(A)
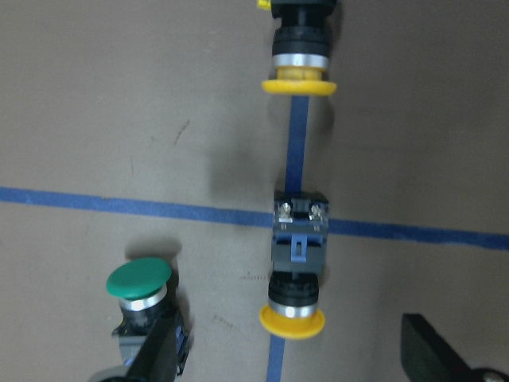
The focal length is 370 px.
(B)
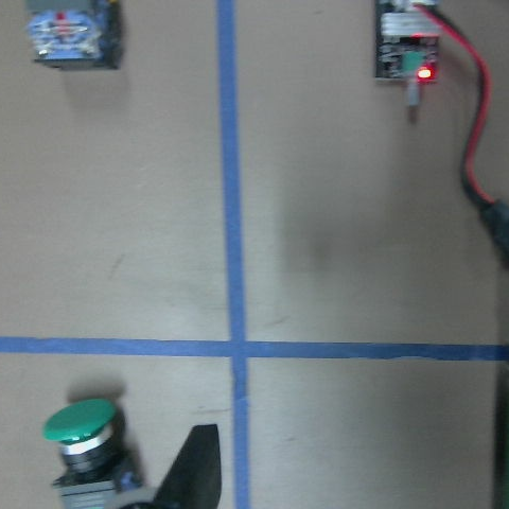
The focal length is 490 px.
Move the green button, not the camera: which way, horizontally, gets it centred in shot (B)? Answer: right
